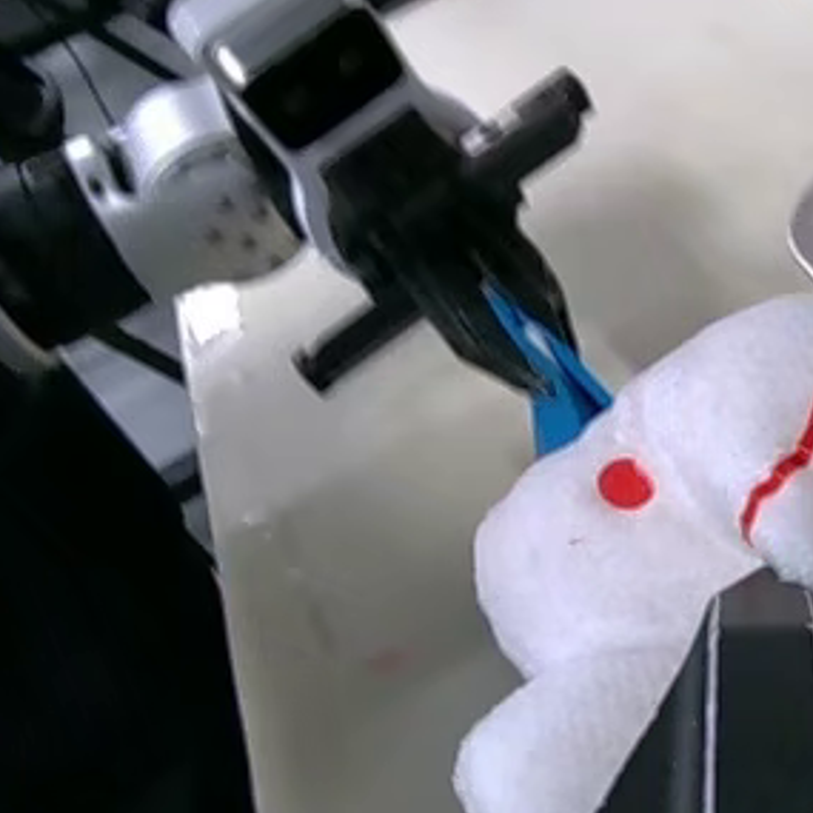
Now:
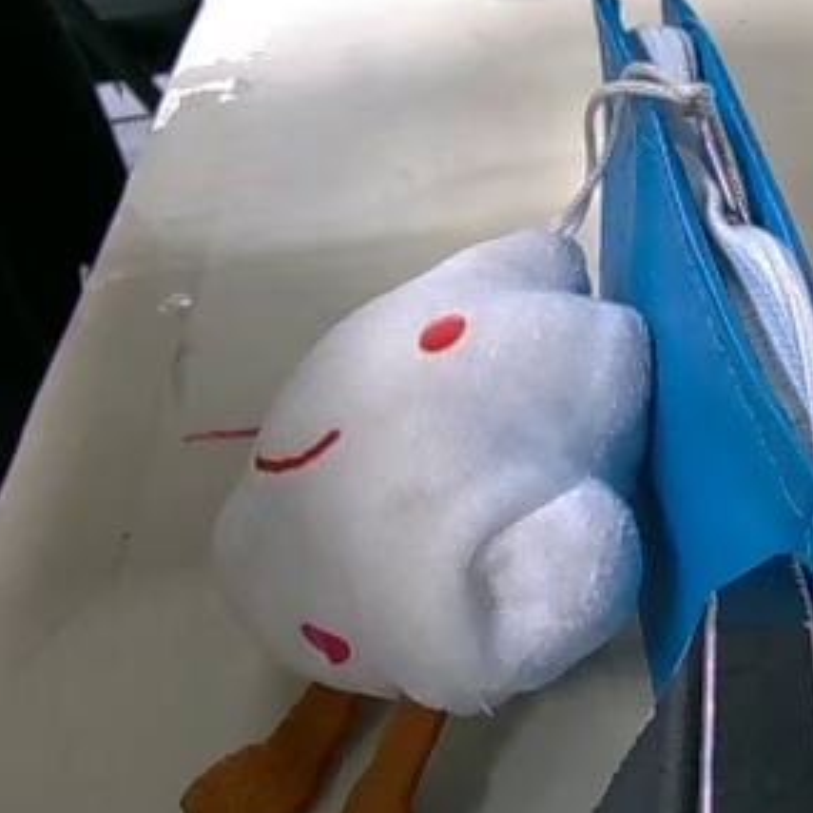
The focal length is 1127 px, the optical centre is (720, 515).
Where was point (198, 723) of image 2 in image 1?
out of view
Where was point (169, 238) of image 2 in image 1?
[252, 516]
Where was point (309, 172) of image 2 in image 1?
[332, 431]
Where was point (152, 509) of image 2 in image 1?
[356, 728]
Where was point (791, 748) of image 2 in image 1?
on the gripper
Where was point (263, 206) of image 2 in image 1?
[313, 472]
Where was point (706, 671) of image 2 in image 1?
on the gripper
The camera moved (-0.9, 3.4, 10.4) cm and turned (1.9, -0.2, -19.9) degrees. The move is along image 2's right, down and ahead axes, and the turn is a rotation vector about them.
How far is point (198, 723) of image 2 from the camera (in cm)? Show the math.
Match in image 1: out of view, so can't triangulate
Depth ≈ 18.0 cm
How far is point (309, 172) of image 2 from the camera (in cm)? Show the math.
Match in image 1: (332, 431)
Lens distortion: small
Corrected for the turn = (332, 431) rotated by (-1.9, 0.2, 19.9) degrees = (383, 342)
Disparity in y = 342 - 172 = 170 px
Pixels from centre = 342 - 515 = -173 px
Depth = (focal length * move down - pixels from centre * move ahead) / disparity = (1127 * 3.4 - (-173) * 10.4) / 170 = (3831.8 - (-1799.2)) / 170 = 5631 / 170 = 33.1 cm
